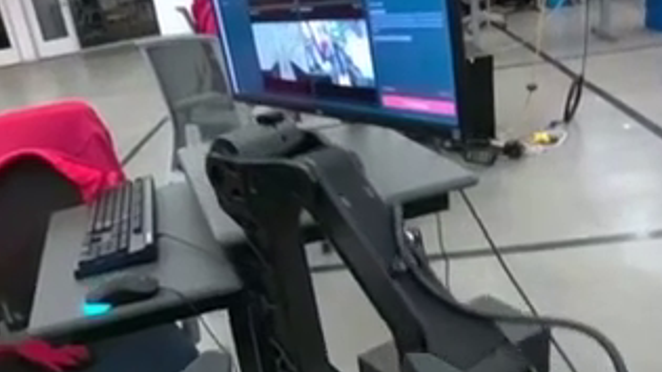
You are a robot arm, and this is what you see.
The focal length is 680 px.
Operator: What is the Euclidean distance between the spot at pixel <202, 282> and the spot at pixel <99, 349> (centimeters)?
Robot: A straight line from the spot at pixel <202, 282> to the spot at pixel <99, 349> would be 64.4 cm long.
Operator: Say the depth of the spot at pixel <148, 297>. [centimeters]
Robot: The distance from the camera to the spot at pixel <148, 297> is 107.4 cm.
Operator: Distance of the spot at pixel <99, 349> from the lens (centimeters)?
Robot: In camera coordinates, the spot at pixel <99, 349> has a depth of 158.7 cm.
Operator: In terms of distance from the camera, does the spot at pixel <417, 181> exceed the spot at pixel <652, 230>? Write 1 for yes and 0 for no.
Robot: 0
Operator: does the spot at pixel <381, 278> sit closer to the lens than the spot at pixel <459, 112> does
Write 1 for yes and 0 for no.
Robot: 1
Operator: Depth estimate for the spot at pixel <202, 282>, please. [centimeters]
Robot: The spot at pixel <202, 282> lies at roughly 110.5 cm from the camera.
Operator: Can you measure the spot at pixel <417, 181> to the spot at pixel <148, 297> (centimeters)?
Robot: The distance separating the spot at pixel <417, 181> and the spot at pixel <148, 297> is roughly 49.5 cm.
